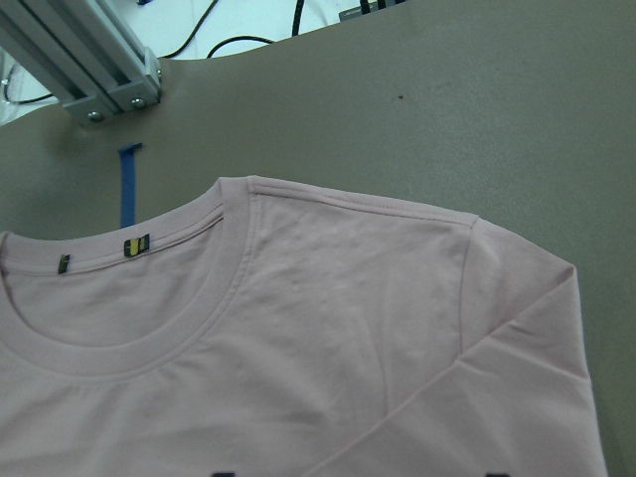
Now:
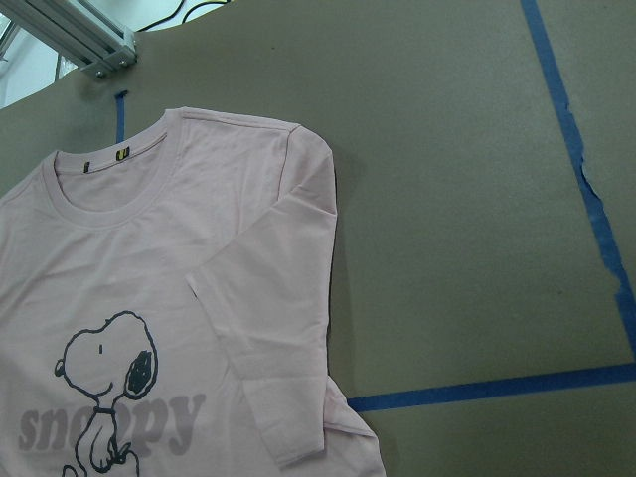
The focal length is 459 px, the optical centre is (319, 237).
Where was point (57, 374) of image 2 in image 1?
out of view
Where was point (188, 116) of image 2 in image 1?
[262, 191]
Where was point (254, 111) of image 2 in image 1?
[384, 189]
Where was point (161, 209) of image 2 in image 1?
[219, 349]
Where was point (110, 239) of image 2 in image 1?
[113, 404]
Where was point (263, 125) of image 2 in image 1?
[407, 213]
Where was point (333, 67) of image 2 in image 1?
[516, 129]
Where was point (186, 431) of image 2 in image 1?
out of view
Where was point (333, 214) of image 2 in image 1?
[585, 378]
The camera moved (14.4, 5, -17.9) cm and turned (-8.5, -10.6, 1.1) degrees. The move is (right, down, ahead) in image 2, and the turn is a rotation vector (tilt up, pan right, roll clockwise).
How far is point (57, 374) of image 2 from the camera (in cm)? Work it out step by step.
Same point in image 1: out of view, so can't triangulate
Depth by eye ≈ 43.1 cm
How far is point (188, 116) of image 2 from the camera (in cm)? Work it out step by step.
Same point in image 1: (262, 191)
Lens distortion: small
Without the rotation = (262, 191) rotated by (8.5, 10.6, -1.1) degrees = (345, 121)
Disparity in x = 345 − 188 = 157 px
Pixels from centre = 345 − 319 = 26 px
Depth = (focal length × move right − pixels from centre × move ahead) ÷ disparity = (459 × 14.4 − 26 × (-17.9)) ÷ 157 = (6609.6 − (-465.4)) ÷ 157 = 7075 ÷ 157 = 45.1 cm
